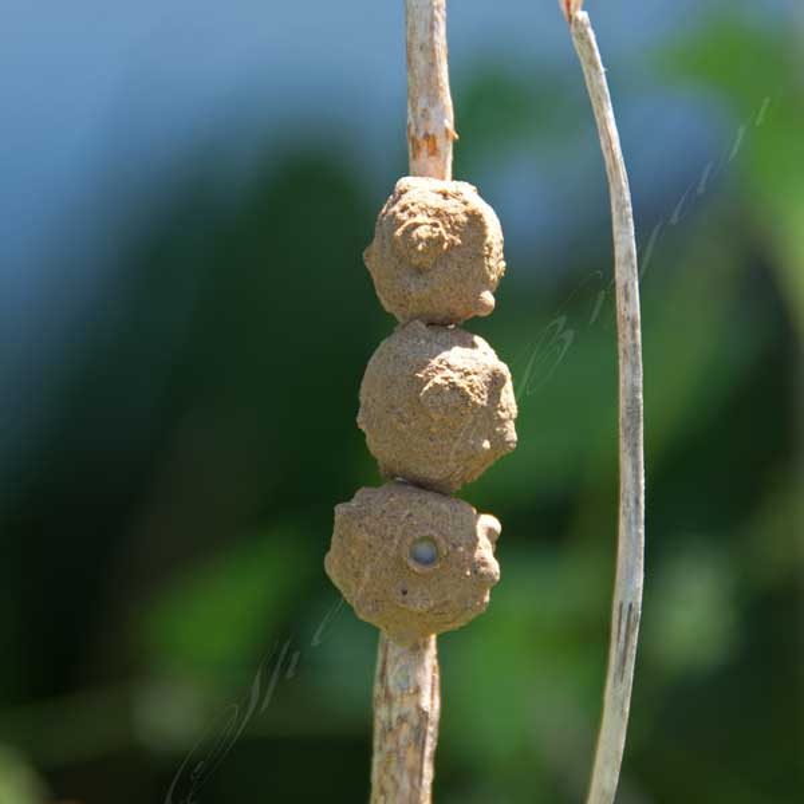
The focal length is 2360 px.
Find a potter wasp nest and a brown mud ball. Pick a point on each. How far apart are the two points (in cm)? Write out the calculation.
Potter wasp nest: at (429, 418), depth ~ 17.9 cm
Brown mud ball: at (413, 560), depth ~ 18.0 cm
Difference in the image plane ~ 1.1 cm
Depth difference = 18.0 - 17.9 = 0.1 cm
Total distance = sqrt(difference in the image plane**2 + depth difference**2) = sqrt(1.1**2 + 0.1**2) = 1.1 cm
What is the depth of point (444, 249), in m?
0.181
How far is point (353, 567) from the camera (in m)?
0.182
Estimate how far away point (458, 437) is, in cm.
18.0
